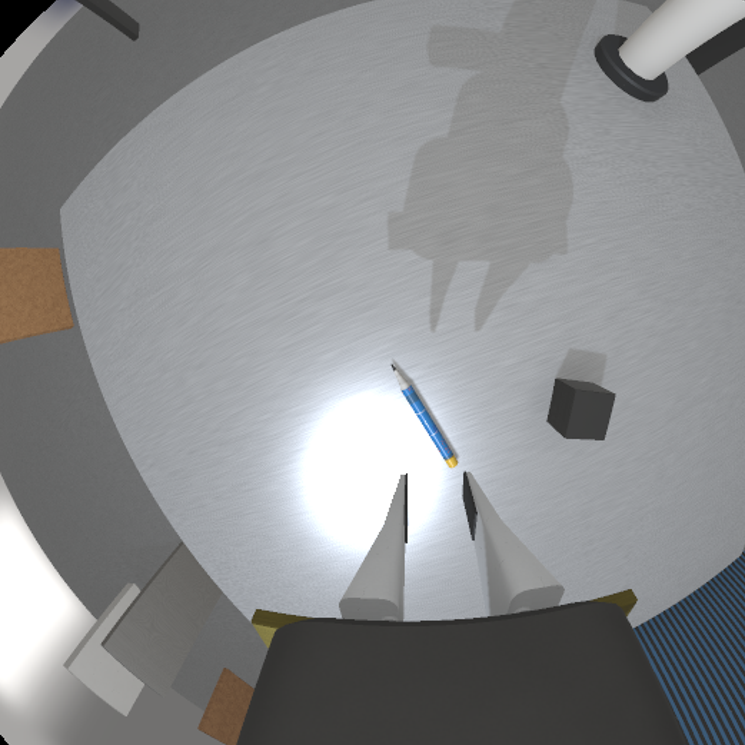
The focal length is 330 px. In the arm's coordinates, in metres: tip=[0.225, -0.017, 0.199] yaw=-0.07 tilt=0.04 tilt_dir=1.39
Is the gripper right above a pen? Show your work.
Pen: at (426, 419)
Where the gripper would land: (426, 417)
Error right in the picture ≈ 0.000 m
Error up in the picture ≈ -0.001 m
Picture right, in the arm's axes = (cos(yaw), sin(yaw)) = (cos(-0.07), sin(-0.07)) = (0.998, -0.070)
Picture up, in the arm's axes = (-sin(yaw), cos(yaw)) = (0.070, 0.998)
Move = error right × picture right + error up × picture up = 0.000 × (0.998, -0.070) + (-0.001) × (0.070, 0.998) = (0.000, -0.001) m
Target = tip + move = (0.225, -0.017) + (0.000, -0.001) = (0.225, -0.018) m
Distance to move = √(0.000² + (-0.001)²) = 0.001 m
Lined up (within 0.02 m)? 0.001 < 0.02, so yes
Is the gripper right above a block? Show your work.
Block: at (581, 409)
Where the gripper would land: (426, 417)
Error right in the picture ≈ 0.119 m
Error up in the picture ≈ 0.012 m
Picture right, in the arm's axes = (cos(yaw), sin(yaw)) = (cos(-0.07), sin(-0.07)) = (0.998, -0.070)
Picture up, in the arm's axes = (-sin(yaw), cos(yaw)) = (0.070, 0.998)
Move = error right × picture right + error up × picture up = 0.119 × (0.998, -0.070) + 0.012 × (0.070, 0.998) = (0.120, 0.004) m
Target = tip + move = (0.225, -0.017) + (0.120, 0.004) = (0.345, -0.013) m
Distance to move = √(0.120² + 0.004²) = 0.120 m
Lined up (within 0.02 m)? 0.120 ≥ 0.02, so no
